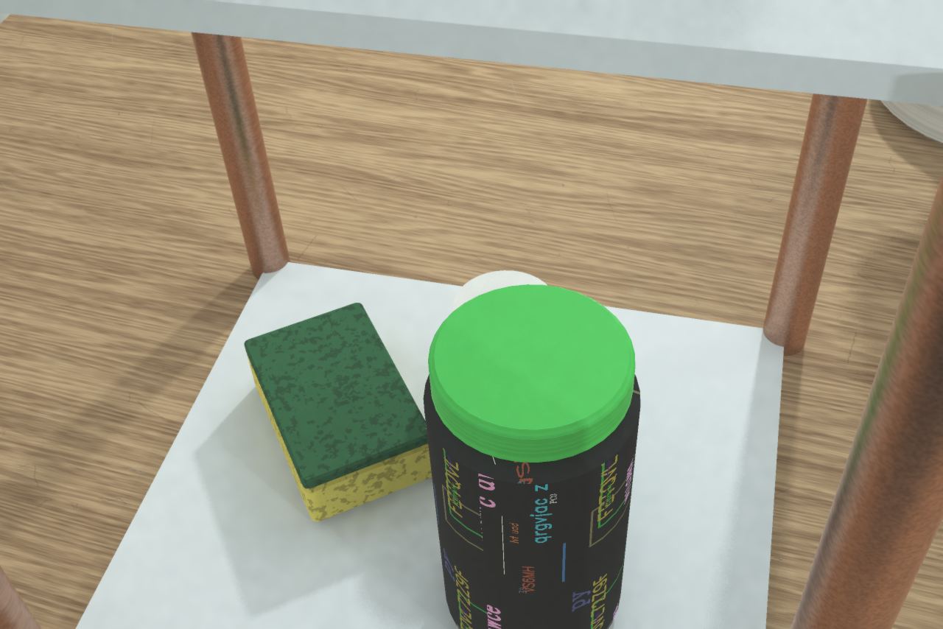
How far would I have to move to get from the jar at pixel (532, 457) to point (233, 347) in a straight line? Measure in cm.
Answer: Approximately 25.4 cm
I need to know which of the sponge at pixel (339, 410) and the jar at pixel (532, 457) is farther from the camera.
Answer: The sponge
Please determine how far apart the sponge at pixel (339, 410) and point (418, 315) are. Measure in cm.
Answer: Approximately 9.4 cm
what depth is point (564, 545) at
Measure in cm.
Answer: Approximately 35.7 cm
